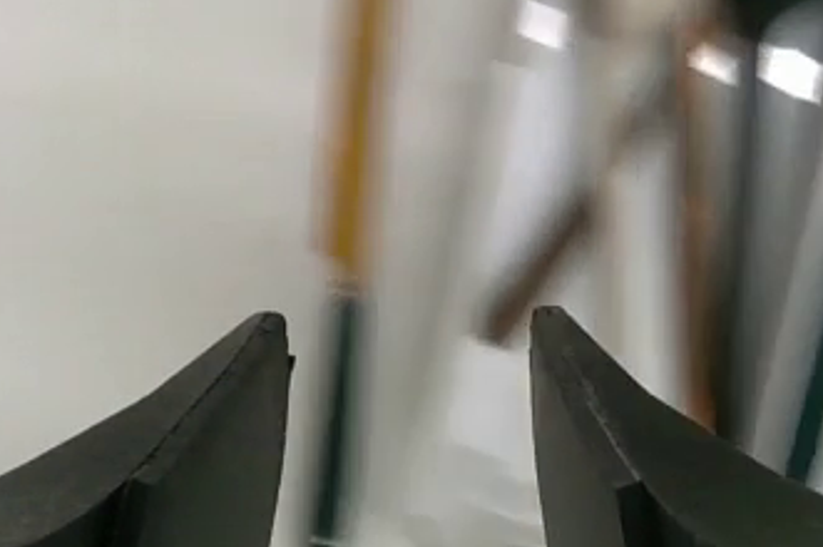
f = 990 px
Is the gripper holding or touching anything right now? No, the gripper's jaws are open with nothing held between them.
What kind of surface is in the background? A pale, whitish surface
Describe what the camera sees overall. Two dark gripper jaws reach in from the bottom corners, with open space between them. Behind them, a blurry pale background has several long, thin objects, including one that is yellow-orange and dark green, and brown ones further right. Bright reflections show near the top right.
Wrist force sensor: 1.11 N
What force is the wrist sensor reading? 1.11 N
The spot located at (503, 172): still ahead of the fingertips after they advance 2.6 inches in the direction they face? Yes or no? Yes
Sideways, where's the spot located at (503, 172) compared to the fingertips? Right 0.9 inches
How far ahead along the tool axis is the spot located at (344, 225) from the TCP? 3.9 inches
